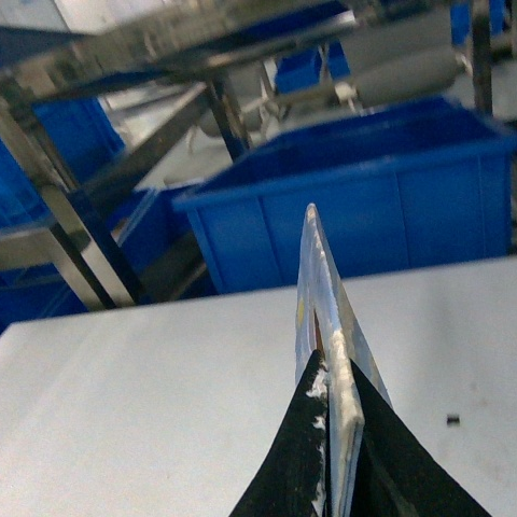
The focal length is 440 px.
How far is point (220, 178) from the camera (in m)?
0.785
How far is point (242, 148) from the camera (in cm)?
121.7
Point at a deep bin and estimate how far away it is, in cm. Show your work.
Pixel: (410, 193)
Opposite edges: (191, 220), (509, 177)
Span in the image = √((509 − 191)² + (220 − 177)²) = 321 px
Real span ≈ 43.5 cm
Distance = focal length × real span / span in the image = 440 × 43.5 / 321 = 59.6 cm
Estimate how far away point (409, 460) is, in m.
0.067
